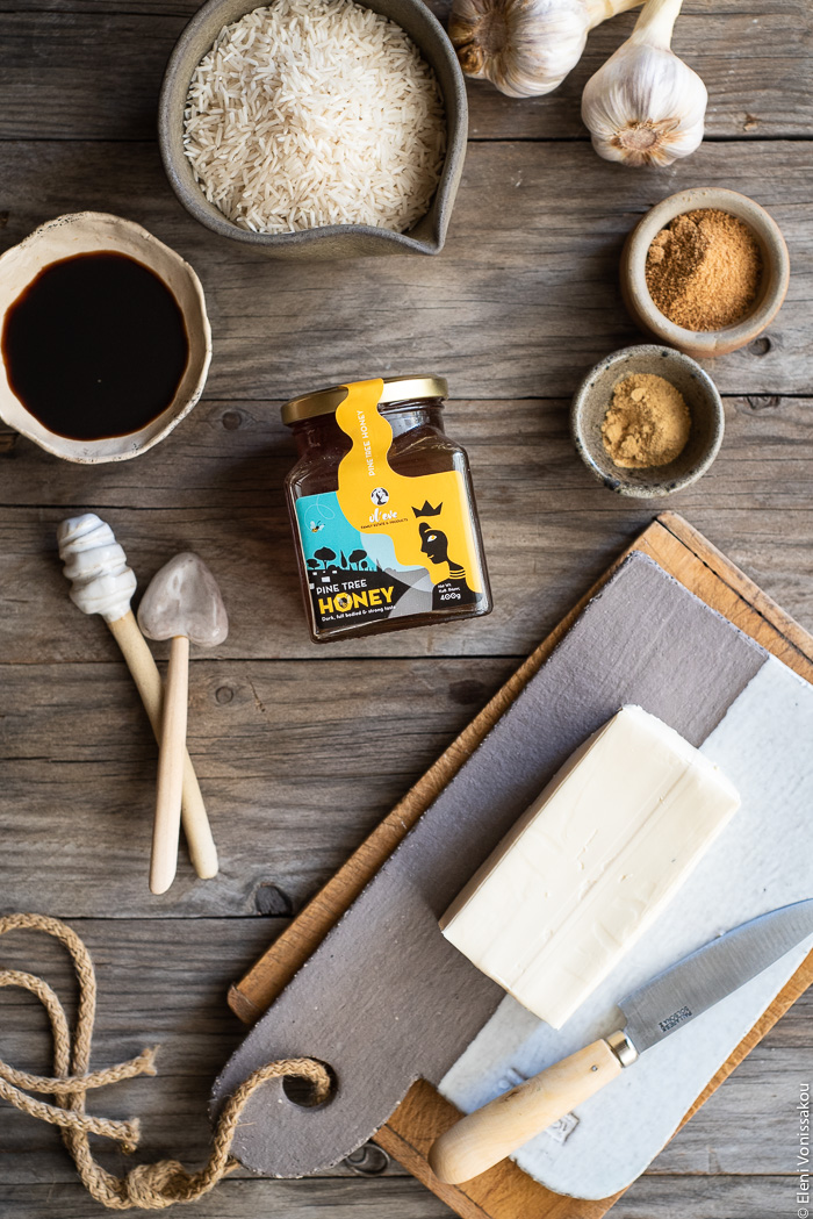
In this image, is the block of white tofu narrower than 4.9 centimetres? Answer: no
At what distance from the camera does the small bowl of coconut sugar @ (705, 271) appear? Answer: 41.1 centimetres
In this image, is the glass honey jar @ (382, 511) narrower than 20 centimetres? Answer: yes
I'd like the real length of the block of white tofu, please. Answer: 11.7 centimetres
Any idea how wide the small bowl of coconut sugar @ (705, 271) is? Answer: 6.8 centimetres
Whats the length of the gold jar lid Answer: 6.3 centimetres
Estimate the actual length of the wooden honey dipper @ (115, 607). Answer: 15.7 centimetres
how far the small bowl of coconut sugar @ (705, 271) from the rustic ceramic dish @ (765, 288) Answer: 2.7 centimetres
